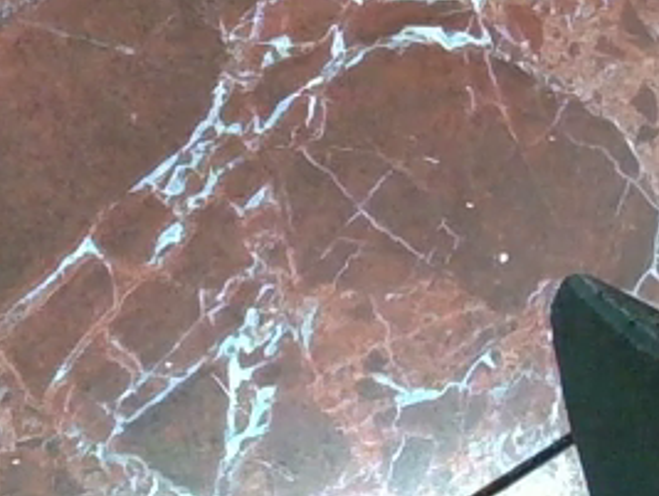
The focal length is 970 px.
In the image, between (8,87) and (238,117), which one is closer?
(8,87)

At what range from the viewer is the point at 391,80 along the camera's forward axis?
37.2cm

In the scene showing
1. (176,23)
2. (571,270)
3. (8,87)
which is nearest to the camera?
(8,87)

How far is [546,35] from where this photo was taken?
1.316 feet

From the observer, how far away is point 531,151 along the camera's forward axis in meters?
0.394

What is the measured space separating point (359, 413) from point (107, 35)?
16.2cm

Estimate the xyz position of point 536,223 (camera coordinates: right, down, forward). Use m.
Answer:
(0.082, -0.010, 0.392)

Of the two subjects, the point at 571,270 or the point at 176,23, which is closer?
the point at 176,23

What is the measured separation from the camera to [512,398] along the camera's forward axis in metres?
0.383

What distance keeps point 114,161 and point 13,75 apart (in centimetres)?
4.5

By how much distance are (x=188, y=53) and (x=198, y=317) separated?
94 mm

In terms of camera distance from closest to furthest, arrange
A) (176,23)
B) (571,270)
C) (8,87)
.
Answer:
(8,87)
(176,23)
(571,270)

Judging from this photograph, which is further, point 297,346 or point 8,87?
point 297,346

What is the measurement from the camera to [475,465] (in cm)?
37.5

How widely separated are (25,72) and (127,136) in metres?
0.040

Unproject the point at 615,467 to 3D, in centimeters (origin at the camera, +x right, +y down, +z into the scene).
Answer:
(3.6, 2.8, 12.9)

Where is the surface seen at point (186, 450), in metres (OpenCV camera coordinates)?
(-0.049, 0.068, 0.332)

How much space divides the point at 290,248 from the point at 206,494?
0.295ft

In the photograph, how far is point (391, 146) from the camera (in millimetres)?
370

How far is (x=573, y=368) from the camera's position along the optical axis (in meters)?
0.145

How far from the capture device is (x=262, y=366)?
344 millimetres

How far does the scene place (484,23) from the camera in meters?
0.390

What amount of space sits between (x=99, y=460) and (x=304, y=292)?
92 millimetres
